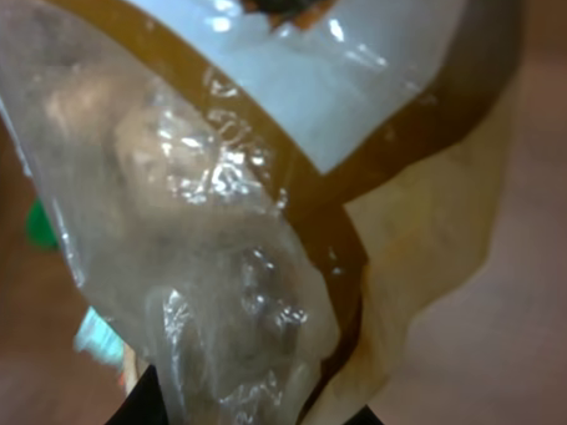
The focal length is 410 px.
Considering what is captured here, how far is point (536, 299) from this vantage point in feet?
1.270

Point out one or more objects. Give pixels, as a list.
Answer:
- bag [234,200]

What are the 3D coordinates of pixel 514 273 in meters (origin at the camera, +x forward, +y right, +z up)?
(0.398, 0.218, -0.058)

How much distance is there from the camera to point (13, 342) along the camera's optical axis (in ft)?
1.684

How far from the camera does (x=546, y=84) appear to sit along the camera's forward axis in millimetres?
442

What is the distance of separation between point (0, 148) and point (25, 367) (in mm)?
352

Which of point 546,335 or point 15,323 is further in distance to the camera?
point 15,323

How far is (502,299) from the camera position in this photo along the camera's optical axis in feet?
1.292

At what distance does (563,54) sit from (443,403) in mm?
382

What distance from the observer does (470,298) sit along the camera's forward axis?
40.0 centimetres

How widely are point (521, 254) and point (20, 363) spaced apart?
1.963 feet

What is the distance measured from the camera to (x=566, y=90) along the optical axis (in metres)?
0.435

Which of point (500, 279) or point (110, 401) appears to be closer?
point (500, 279)

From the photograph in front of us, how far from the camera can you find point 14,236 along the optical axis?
22.17 inches

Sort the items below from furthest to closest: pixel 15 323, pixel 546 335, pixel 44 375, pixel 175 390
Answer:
pixel 15 323 → pixel 44 375 → pixel 546 335 → pixel 175 390

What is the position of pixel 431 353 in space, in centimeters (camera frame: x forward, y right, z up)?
(39.5, 14.0, -13.4)

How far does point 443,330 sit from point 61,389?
44.4 cm

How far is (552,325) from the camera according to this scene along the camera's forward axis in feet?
1.242
